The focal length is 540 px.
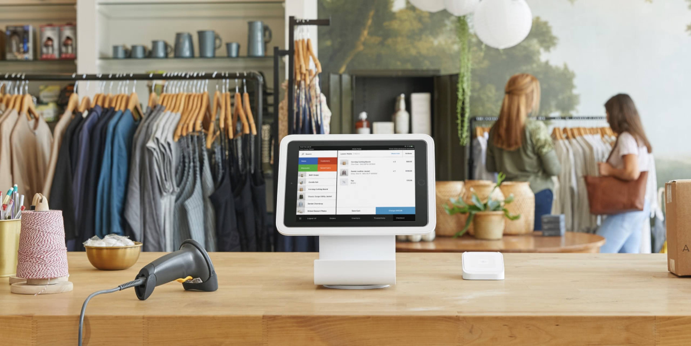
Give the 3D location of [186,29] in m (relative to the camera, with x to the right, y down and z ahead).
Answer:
(-1.25, -1.12, 4.27)

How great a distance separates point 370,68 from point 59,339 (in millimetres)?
3980

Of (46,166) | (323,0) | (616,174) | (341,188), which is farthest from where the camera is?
(323,0)

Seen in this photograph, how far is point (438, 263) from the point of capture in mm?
1403

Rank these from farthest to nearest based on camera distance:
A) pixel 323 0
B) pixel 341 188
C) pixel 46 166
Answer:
pixel 323 0, pixel 46 166, pixel 341 188

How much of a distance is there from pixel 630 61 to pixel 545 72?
0.73 metres

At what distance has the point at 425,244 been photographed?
2525mm

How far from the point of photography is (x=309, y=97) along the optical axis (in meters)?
2.80

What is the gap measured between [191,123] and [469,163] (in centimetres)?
243

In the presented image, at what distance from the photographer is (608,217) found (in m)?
3.81

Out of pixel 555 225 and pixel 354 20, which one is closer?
pixel 555 225

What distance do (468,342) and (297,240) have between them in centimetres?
182

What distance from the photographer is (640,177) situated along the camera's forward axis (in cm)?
369

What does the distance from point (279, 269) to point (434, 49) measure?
368cm

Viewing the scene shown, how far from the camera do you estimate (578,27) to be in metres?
4.69

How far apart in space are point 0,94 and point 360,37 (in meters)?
2.74

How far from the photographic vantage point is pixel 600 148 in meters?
4.40

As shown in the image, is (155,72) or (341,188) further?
(155,72)

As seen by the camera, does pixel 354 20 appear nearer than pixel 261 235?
No

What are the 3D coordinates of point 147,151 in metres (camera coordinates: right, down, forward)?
(-0.96, -0.10, 2.63)

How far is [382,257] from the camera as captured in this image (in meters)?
1.13

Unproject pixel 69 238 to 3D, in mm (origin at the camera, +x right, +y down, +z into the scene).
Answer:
(-1319, 313, 2598)

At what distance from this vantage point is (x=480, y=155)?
4.45m
